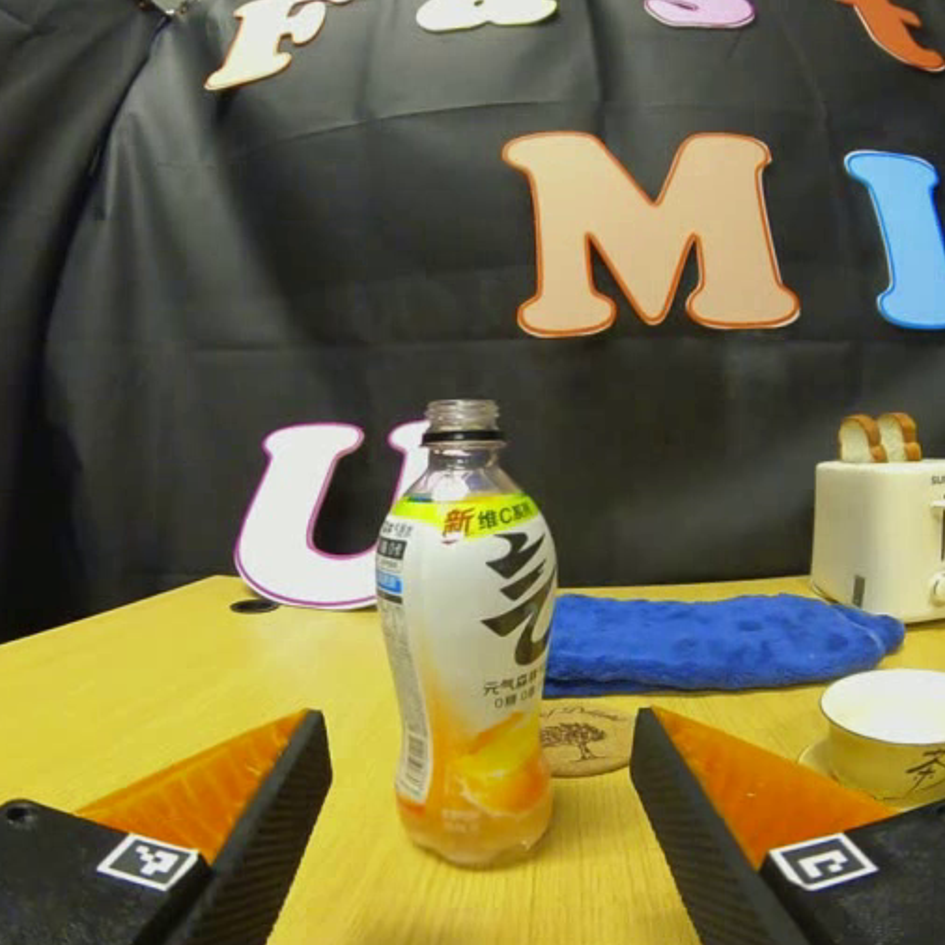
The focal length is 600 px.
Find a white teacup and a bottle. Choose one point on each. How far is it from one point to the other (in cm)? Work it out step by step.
White teacup: pixel (904, 759), depth ≈ 15.6 cm
Bottle: pixel (464, 540), depth ≈ 16.2 cm
Difference across the image ≈ 19.3 cm
Depth difference = 16.2 - 15.6 = 0.6 cm
Straight-line distance = sqrt(difference across the image^2 + depth difference^2) = sqrt(19.3^2 + 0.6^2) = 19.3 cm
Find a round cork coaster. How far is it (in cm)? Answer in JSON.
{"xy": [581, 727], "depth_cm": 29.5}
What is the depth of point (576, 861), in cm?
17.9
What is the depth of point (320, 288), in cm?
73.4
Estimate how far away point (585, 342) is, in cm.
66.9
